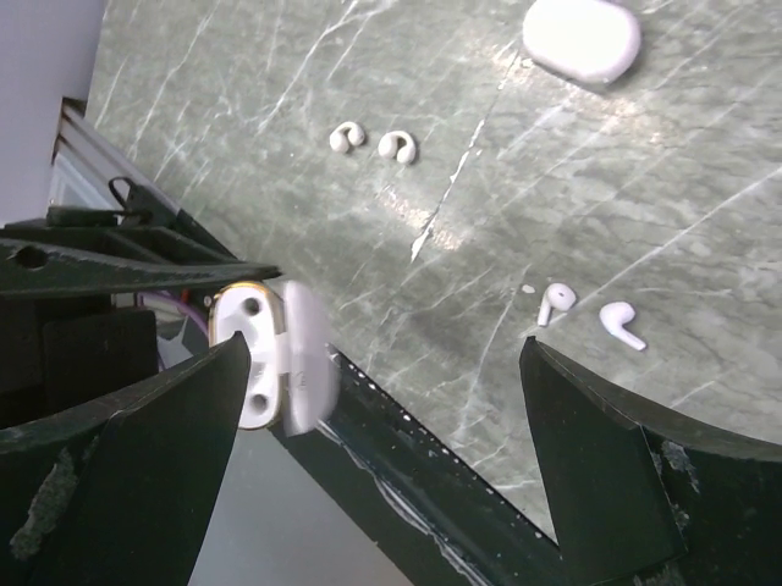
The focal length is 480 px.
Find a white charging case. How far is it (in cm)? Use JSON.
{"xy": [291, 385], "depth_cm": 17.0}
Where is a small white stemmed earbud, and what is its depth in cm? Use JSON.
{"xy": [617, 314], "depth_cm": 27.4}
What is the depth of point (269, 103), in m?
0.423
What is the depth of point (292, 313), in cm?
16.7
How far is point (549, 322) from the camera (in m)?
0.307
